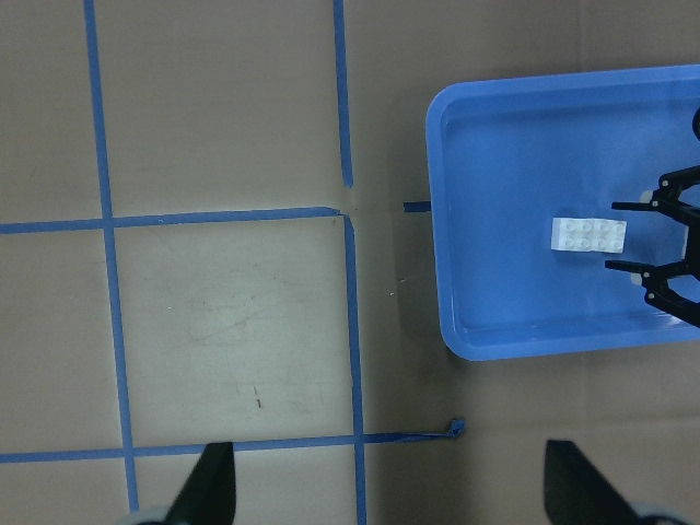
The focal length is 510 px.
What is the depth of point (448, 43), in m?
0.50
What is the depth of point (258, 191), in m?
0.51
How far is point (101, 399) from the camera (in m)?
0.52
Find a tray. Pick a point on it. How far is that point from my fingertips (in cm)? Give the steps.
Where the fingertips would meet: at (392, 446), depth ~ 16.0 cm
Tray: at (526, 152), depth ~ 51.1 cm
Ahead = object depth - fingertip depth = 51.1 - 16.0 = 35.1 cm
Right of the fingertips ~ 16.2 cm
Down from the fingertips ~ -16.9 cm
Total distance = sqrt(ahead**2 + right**2 + down**2) = sqrt(35.1**2 + 16.2**2 + (-16.9)**2) = 42.2 cm
